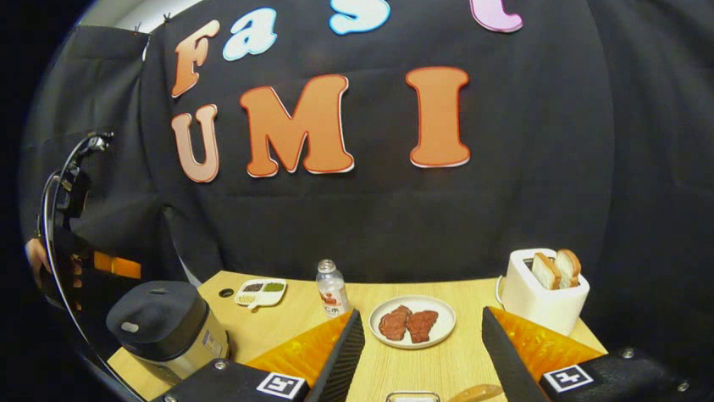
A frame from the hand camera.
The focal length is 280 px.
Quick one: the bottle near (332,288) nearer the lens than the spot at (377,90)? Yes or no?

Yes.

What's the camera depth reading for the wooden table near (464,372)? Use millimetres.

371

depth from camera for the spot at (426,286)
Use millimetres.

715

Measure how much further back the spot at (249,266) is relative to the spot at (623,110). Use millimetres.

514

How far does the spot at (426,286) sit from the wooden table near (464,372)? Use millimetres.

354

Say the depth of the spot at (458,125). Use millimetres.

650

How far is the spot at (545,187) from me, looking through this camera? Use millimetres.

623

